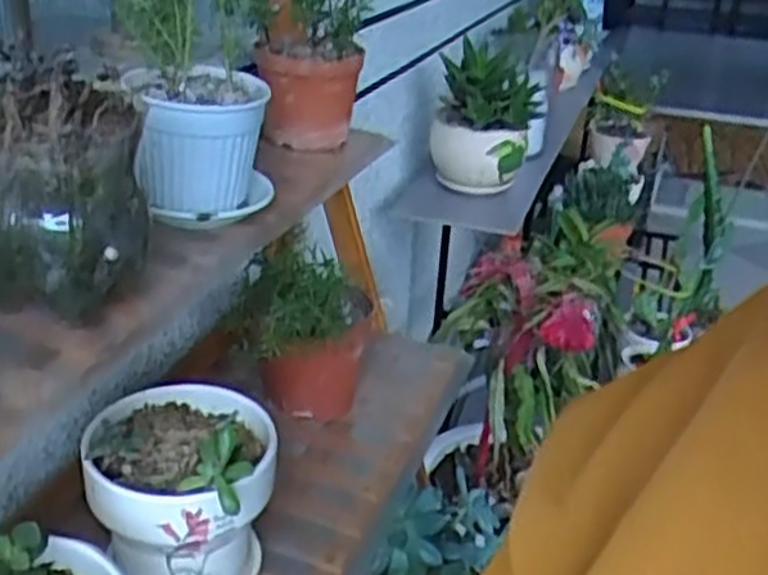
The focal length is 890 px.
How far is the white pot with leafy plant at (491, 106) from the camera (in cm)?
132.9
